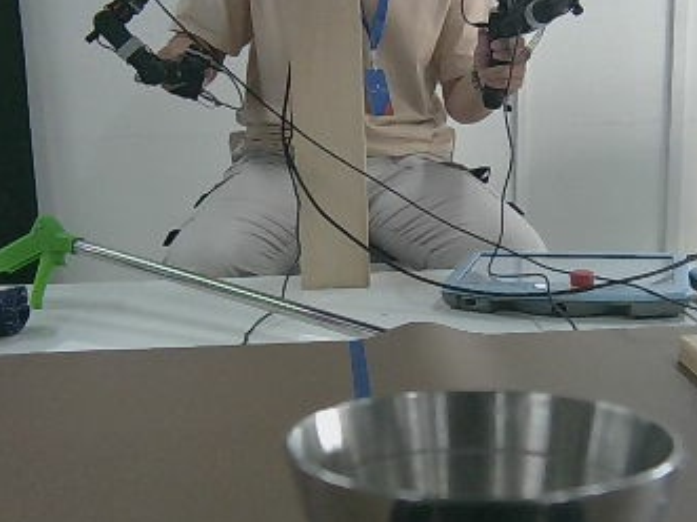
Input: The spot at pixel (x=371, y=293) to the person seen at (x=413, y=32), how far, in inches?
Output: 26.2
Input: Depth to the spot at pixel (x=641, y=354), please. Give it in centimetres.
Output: 66.2
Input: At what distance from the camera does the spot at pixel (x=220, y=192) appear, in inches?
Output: 63.5
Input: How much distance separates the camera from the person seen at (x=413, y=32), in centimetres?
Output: 176.6
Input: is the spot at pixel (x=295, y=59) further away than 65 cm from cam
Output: Yes
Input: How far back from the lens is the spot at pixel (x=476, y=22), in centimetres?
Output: 175.6
